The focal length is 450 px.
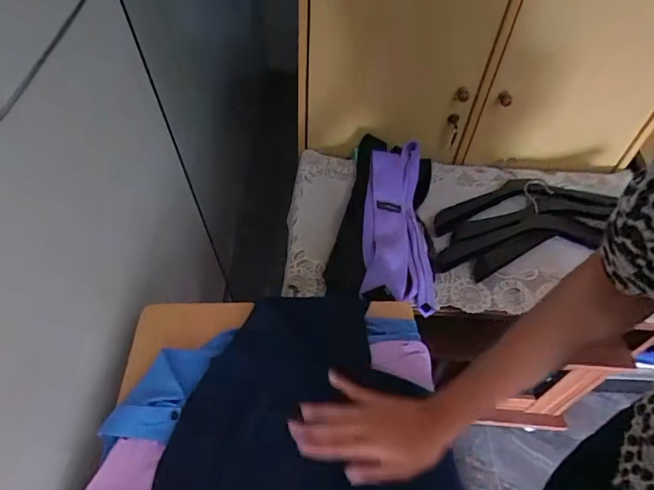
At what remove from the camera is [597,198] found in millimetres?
915

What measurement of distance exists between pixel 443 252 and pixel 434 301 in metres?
0.094

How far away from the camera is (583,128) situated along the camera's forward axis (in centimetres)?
97.7

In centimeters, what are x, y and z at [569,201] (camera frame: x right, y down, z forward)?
(47.5, -8.5, 91.8)

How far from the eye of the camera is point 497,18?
826 millimetres

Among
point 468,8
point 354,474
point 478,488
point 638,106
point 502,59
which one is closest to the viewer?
point 354,474

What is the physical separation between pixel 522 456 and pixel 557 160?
0.780 m

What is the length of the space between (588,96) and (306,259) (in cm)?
64.9

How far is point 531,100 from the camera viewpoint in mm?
917

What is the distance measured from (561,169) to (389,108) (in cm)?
43.1

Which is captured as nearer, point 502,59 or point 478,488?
point 502,59

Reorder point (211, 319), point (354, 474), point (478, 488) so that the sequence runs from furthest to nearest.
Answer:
1. point (478, 488)
2. point (211, 319)
3. point (354, 474)

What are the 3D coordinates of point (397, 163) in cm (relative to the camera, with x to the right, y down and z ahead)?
(13.6, -15.7, 88.7)

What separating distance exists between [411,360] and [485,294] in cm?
27.5

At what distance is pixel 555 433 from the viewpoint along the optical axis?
1255 mm

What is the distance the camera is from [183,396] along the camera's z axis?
1.800ft

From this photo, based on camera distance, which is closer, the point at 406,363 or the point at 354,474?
the point at 354,474

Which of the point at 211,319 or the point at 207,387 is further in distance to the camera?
the point at 211,319

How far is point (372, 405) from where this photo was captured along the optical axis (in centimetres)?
51.1

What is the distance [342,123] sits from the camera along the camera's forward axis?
0.918 metres

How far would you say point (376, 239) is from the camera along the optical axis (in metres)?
0.794

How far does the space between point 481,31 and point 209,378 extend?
0.746m

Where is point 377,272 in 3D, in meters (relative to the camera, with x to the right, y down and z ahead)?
(0.083, 0.046, 0.767)
